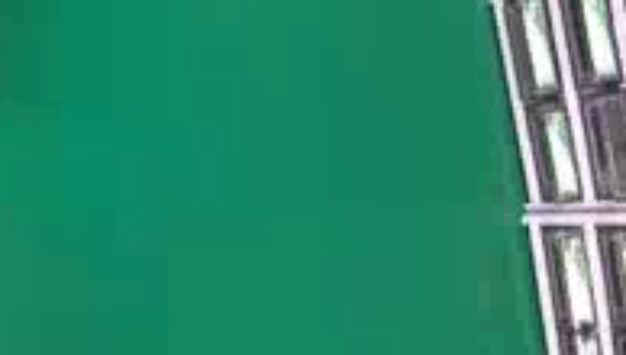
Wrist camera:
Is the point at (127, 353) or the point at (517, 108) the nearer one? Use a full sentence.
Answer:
Measured from the camera, the closer of the point at (127, 353) and the point at (517, 108) is the point at (127, 353).
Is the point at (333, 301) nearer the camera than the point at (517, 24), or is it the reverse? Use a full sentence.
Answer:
Out of the point at (333, 301) and the point at (517, 24), closest to the camera is the point at (333, 301).
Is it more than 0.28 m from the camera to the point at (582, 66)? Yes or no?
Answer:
yes
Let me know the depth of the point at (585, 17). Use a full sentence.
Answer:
Relative to the camera, the point at (585, 17) sits at a depth of 0.483 m.
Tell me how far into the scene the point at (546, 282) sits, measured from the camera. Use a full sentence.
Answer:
The camera is separated from the point at (546, 282) by 0.536 m.
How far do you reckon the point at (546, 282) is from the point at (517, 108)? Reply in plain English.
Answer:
Straight-line distance, the point at (546, 282) to the point at (517, 108): 0.131 m.
